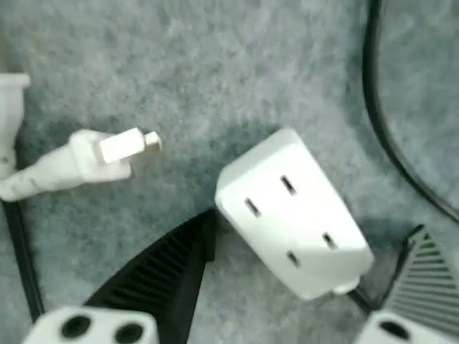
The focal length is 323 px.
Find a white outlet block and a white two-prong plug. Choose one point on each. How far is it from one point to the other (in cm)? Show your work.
White outlet block: at (294, 215), depth ≈ 8.9 cm
White two-prong plug: at (108, 153), depth ≈ 9.4 cm
Gap in the image plane ≈ 5.6 cm
Depth gap = 9.4 - 8.9 = 0.5 cm
Total distance = √(gap in the image plane² + depth gap²) = √(5.6² + 0.5²) = 5.6 cm
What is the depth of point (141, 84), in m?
0.097
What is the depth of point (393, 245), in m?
0.109
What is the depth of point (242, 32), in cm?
9.1
